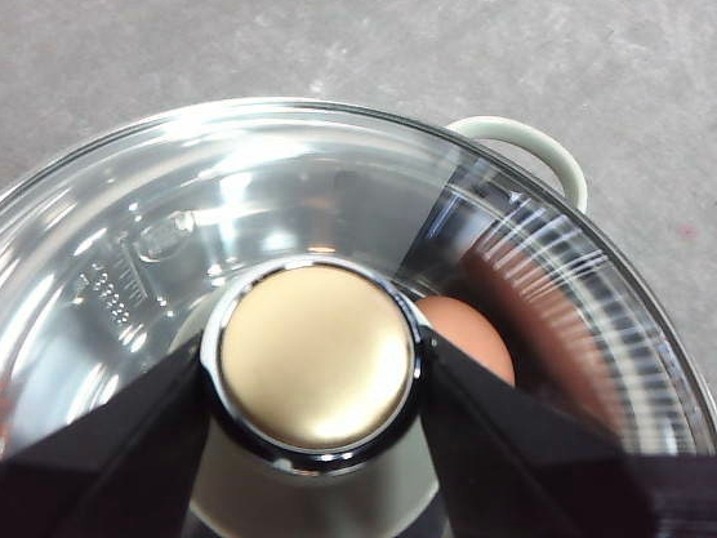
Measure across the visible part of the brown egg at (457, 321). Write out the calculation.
Actual span: about 4.5 cm
Opposite edges: (426, 298), (511, 361)
Span in the image = sqrt((511 - 426)^2 + (361 - 298)^2) = 106 px
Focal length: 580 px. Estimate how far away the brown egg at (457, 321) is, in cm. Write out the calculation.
Depth = focal length * actual span / span in the image = 580 * 4.5 / 106 = 24.6 cm
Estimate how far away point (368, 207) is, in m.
0.256
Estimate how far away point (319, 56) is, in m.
0.458
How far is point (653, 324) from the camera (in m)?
0.199
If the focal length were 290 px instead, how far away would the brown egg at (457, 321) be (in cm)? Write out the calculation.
Depth = focal length * actual span / span in the image = 290 * 4.5 / 106 = 12.3 cm
